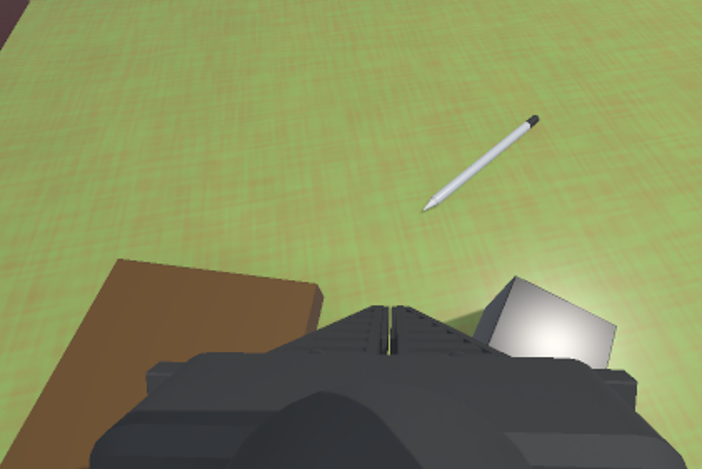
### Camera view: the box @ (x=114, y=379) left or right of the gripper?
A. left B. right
A

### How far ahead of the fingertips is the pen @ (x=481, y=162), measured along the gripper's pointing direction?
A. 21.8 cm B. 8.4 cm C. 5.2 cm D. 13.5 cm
D

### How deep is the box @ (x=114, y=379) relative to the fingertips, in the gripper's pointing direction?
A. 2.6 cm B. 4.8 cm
A

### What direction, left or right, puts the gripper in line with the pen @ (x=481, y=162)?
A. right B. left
A

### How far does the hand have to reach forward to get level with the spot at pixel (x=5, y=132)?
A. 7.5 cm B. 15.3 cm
B

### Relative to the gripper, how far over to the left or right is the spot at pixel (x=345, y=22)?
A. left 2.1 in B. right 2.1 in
A

